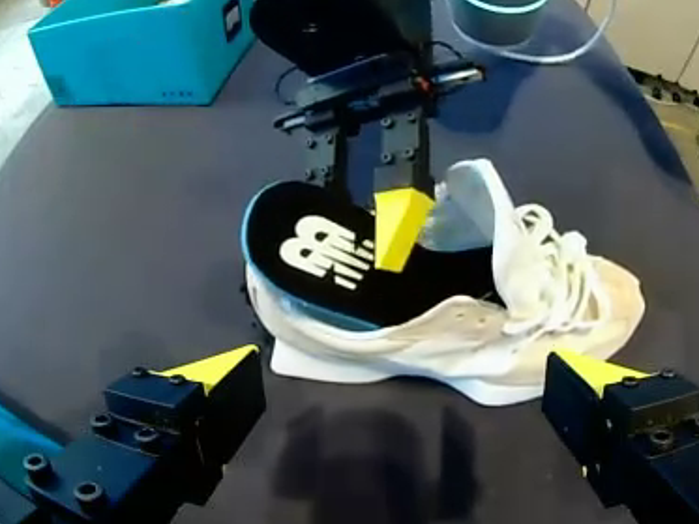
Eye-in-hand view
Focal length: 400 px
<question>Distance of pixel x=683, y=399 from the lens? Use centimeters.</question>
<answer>around 5.9 cm</answer>
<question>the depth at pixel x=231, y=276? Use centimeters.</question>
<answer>around 32.4 cm</answer>
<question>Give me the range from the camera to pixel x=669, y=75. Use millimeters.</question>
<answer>around 1649 mm</answer>
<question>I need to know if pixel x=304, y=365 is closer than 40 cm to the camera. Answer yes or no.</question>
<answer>yes</answer>
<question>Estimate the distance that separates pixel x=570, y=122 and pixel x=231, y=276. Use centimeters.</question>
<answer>around 43.9 cm</answer>
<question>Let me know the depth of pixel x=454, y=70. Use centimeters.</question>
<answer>around 17.8 cm</answer>
